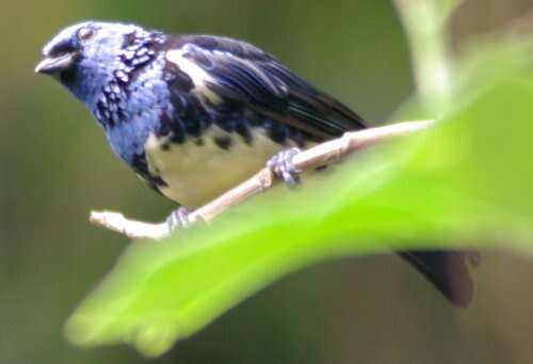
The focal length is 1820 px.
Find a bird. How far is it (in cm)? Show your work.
Location: (208, 116)
Edges: (51, 40), (467, 257)
Apparent size = sqrt((467 - 51)**2 + (257 - 40)**2) = 469 px
Real size ~ 13.2 cm
Distance from the camera = focal length * real size / apparent size = 1820 * 13.2 / 469 = 51.2 cm
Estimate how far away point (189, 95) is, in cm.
50.1
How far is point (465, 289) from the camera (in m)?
0.499
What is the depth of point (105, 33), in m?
0.554
